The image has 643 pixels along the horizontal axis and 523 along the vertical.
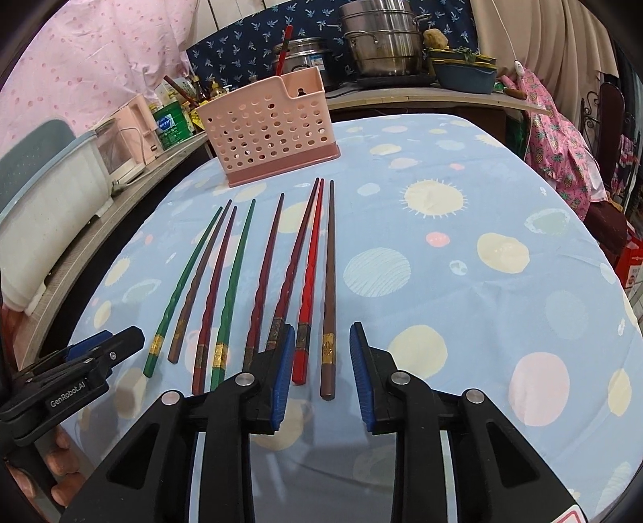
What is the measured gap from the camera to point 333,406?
12.1 cm

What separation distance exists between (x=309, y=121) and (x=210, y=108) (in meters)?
0.146

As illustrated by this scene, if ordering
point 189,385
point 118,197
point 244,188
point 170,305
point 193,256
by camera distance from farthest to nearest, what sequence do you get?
point 118,197
point 244,188
point 193,256
point 170,305
point 189,385

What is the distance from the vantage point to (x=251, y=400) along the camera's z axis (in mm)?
69

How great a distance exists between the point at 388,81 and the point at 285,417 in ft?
3.017

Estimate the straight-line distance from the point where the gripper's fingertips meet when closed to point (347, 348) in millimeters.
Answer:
22

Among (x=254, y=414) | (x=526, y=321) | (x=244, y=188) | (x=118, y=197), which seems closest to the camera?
(x=254, y=414)

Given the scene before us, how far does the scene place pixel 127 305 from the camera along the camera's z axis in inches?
9.11

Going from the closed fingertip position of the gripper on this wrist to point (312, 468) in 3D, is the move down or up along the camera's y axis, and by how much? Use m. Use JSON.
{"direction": "down", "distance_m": 0.065}

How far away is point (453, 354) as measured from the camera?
0.122 meters

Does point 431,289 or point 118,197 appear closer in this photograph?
point 431,289

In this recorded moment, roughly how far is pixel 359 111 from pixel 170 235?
1.875ft

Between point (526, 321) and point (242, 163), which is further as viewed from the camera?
point (242, 163)

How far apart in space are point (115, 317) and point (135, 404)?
0.142 m

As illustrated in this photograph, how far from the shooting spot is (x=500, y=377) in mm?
103

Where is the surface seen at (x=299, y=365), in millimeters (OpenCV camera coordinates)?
(-14, 56, 141)

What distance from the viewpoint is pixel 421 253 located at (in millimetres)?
179

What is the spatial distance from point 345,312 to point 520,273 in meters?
0.134

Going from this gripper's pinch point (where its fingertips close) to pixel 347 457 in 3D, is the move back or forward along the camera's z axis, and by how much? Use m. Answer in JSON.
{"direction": "back", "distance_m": 0.030}

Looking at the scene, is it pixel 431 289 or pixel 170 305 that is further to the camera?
pixel 170 305

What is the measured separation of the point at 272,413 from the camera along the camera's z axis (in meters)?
0.065

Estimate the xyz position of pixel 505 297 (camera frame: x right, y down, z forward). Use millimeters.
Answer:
(122, 18, 133)

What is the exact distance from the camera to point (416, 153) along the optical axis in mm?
299

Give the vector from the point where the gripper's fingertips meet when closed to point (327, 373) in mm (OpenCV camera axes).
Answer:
(1, 22, 5)

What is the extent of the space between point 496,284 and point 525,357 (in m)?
0.056

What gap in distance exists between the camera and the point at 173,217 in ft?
1.177

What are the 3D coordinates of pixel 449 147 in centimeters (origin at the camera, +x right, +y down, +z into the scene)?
(18.5, -18.0, 29.9)
